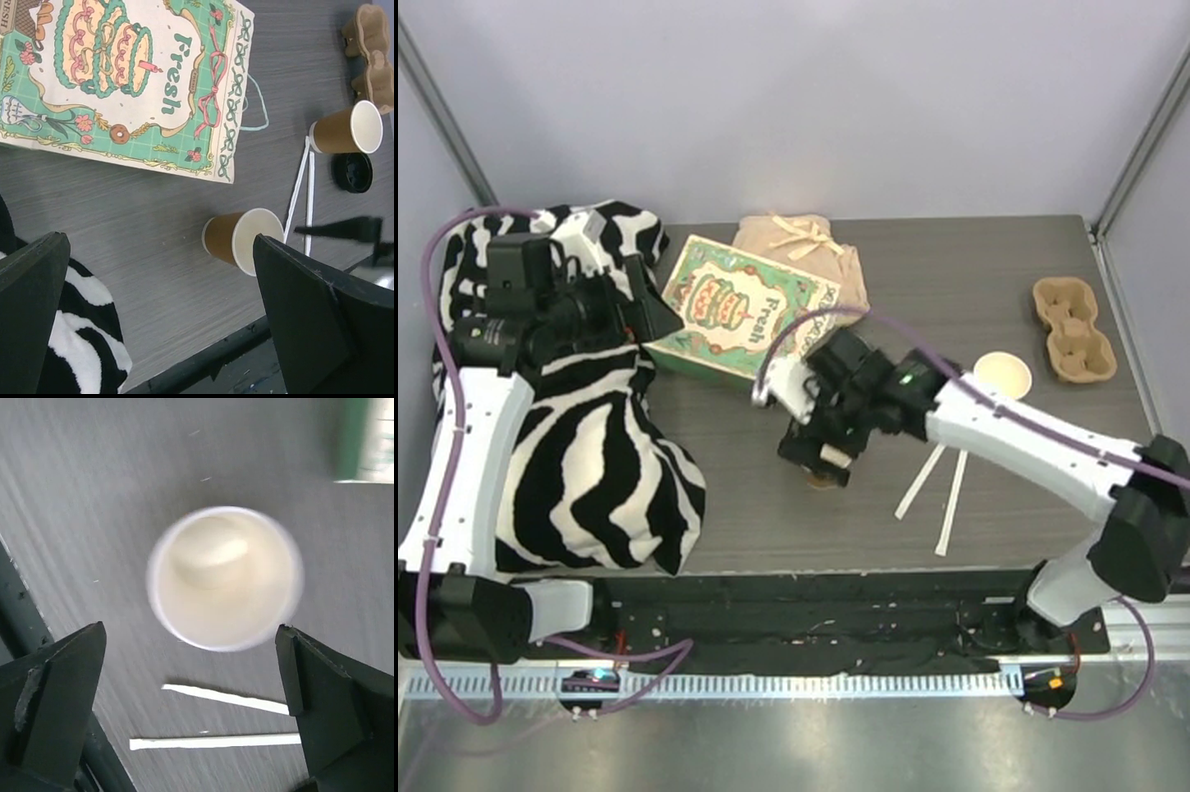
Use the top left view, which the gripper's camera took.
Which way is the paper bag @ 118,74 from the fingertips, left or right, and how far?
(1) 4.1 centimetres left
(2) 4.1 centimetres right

1

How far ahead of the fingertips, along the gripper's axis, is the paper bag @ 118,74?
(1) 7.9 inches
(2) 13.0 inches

1

